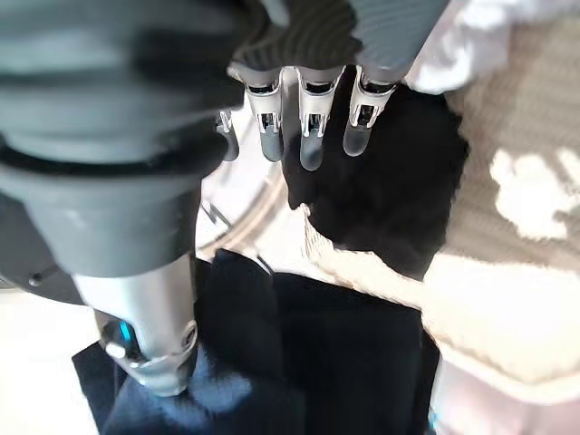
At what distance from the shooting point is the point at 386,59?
7.9cm

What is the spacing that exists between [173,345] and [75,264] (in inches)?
1.45

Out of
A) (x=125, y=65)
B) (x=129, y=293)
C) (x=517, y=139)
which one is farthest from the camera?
(x=517, y=139)

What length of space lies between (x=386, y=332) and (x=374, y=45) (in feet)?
0.41

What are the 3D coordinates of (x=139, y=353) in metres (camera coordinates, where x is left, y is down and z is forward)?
(0.038, 0.034, 0.080)

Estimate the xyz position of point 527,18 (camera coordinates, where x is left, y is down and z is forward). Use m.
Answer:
(-0.193, -0.163, 0.214)

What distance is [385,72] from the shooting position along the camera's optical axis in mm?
95

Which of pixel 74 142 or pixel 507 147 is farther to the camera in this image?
pixel 507 147

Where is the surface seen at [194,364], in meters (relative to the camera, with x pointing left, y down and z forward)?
(0.028, 0.046, 0.099)

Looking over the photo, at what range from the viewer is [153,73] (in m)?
0.04

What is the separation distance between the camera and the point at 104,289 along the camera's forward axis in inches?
2.72

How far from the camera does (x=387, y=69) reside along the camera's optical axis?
88mm

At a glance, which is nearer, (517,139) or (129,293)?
(129,293)

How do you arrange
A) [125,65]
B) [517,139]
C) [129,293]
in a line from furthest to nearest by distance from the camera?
[517,139] > [129,293] > [125,65]

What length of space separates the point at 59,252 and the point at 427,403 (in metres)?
0.17

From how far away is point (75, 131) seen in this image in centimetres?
4.7

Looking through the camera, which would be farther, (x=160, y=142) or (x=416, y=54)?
(x=416, y=54)

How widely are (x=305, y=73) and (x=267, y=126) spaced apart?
37mm

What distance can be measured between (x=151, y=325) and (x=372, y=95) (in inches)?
4.70

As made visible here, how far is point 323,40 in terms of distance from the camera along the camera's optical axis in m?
0.07

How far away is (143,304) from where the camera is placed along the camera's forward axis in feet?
0.24

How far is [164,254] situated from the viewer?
0.07 metres

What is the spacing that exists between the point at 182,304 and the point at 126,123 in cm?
5.1
